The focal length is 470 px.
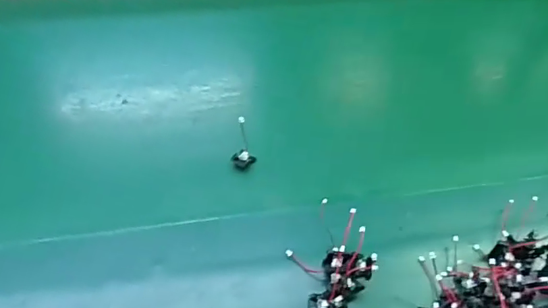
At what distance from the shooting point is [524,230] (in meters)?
0.467

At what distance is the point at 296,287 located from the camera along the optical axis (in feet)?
1.420

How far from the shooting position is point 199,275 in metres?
0.451

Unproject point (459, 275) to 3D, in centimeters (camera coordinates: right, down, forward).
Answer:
(17.5, 11.3, 43.7)

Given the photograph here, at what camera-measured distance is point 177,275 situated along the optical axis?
1.478 feet

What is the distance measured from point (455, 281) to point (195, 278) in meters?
0.242

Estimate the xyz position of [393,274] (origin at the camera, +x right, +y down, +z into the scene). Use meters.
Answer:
(0.114, 0.114, 0.446)

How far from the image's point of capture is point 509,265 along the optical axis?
43.1 cm

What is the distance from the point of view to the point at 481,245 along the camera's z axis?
0.473 metres

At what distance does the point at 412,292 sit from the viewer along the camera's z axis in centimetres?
43.6

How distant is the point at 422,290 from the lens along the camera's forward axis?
0.436 metres

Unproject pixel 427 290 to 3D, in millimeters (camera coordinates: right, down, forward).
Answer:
(143, 127, 435)

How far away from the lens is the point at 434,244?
18.73 inches

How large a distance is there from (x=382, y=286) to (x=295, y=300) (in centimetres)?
8.3
